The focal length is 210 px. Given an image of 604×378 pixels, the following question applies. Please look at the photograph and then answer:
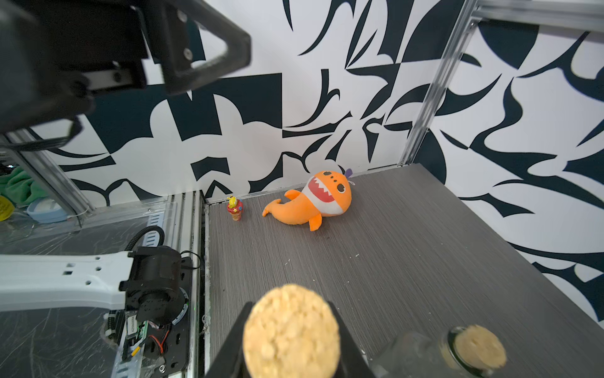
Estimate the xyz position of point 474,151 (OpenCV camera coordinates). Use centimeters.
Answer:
(49.5, -9.8, 56.7)

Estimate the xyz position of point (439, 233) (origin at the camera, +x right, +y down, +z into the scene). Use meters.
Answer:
(0.375, 0.101, 0.531)

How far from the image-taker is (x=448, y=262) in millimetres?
476

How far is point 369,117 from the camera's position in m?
0.642

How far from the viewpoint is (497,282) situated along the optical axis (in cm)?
44.5

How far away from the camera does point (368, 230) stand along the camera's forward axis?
0.536 meters

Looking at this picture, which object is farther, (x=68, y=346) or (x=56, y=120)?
(x=68, y=346)

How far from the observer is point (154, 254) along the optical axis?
33.1 centimetres

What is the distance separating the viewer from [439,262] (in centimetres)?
47.6

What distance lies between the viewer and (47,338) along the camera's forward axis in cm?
37.4

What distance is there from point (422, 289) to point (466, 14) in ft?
1.997

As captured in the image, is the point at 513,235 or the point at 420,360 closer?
the point at 420,360

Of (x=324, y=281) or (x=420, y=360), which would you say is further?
(x=324, y=281)

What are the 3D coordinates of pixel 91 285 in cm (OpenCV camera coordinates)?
(-26.3, 11.7, 27.8)

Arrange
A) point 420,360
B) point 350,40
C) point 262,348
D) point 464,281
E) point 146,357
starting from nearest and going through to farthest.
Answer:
point 262,348
point 420,360
point 146,357
point 464,281
point 350,40

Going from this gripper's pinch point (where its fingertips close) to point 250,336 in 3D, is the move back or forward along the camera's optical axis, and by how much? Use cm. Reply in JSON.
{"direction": "back", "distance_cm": 3.0}

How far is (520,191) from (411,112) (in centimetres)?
33.0

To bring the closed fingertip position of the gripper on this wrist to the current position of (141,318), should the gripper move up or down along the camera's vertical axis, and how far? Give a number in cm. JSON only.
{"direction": "down", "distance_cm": 12.9}

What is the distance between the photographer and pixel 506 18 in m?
0.445

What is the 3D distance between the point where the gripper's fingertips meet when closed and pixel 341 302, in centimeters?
37.1

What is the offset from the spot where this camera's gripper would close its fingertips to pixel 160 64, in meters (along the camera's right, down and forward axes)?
(-0.090, -0.132, 0.051)

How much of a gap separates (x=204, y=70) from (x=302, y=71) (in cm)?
43.1

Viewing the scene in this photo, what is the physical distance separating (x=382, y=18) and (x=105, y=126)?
26.04 inches

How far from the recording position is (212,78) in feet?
0.453

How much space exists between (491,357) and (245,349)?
167 mm

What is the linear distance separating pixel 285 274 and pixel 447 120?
62.2 centimetres

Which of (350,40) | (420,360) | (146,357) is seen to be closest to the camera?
(420,360)
